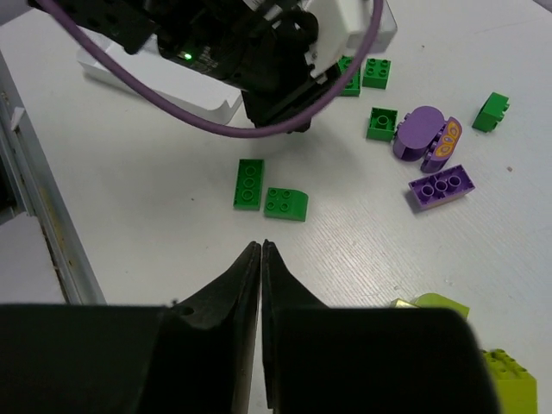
If the green lego at (286, 203) started tipping sideways toward the purple brick at (434, 190), which side of the green lego at (286, 203), right or left as the camera sees it, would need a brace? -> right
A box must be placed so both the green lego at (286, 203) and the purple brick at (434, 190) are to its right in the image. Which one should it sit just beside, the green lego at (286, 203) or the purple brick at (434, 190)? -> the green lego
